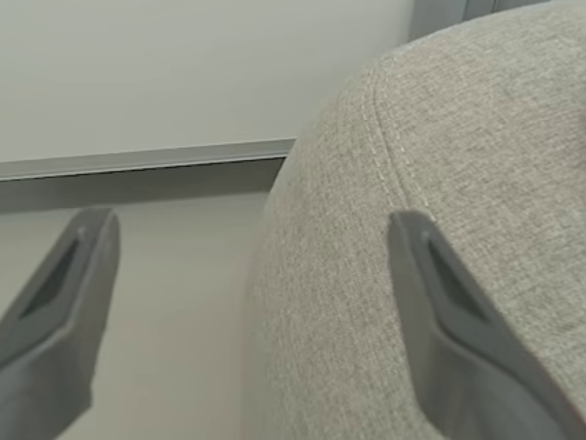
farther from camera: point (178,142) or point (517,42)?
point (178,142)
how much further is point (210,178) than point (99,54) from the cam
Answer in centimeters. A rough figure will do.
17 centimeters
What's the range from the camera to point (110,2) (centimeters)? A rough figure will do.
48 centimeters
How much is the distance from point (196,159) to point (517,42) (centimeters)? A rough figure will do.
40 centimeters
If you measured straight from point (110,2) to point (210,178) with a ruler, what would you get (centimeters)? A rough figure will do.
24 centimeters
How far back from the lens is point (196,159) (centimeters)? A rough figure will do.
60 centimeters
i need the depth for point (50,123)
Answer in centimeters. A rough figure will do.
54 centimeters
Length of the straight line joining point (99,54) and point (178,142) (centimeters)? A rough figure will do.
11 centimeters
